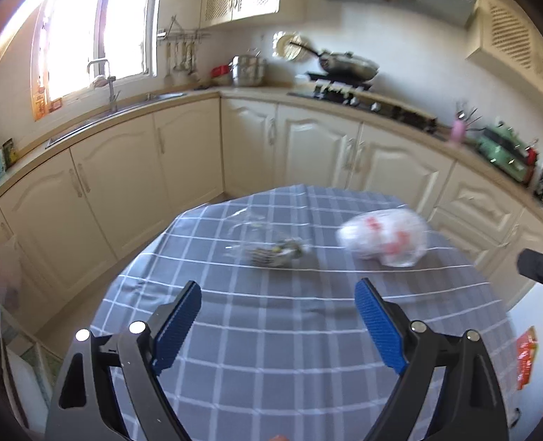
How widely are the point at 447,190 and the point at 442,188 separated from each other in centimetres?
2.6

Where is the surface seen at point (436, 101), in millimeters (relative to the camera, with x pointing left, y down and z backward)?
(-957, -708, -839)

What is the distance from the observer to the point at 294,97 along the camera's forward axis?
0.85 m

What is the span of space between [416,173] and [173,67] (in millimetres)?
1711

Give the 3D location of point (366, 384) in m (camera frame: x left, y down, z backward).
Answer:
(-0.083, 0.145, -0.137)

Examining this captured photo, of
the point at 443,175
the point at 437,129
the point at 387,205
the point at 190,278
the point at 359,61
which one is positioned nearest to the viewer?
the point at 190,278

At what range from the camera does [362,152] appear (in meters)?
0.81

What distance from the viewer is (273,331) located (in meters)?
0.18

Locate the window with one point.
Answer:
(124, 33)

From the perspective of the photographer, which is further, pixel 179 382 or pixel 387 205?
pixel 387 205

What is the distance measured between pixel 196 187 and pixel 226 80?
90.1 cm

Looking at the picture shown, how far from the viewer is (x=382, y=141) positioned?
730 millimetres

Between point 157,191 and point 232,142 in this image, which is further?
point 232,142

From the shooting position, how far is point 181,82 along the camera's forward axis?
1.32m

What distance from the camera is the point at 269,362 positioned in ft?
0.52

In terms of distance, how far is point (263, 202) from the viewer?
339 millimetres

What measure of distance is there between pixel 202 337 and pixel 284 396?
91 millimetres

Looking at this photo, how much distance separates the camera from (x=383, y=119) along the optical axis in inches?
26.80
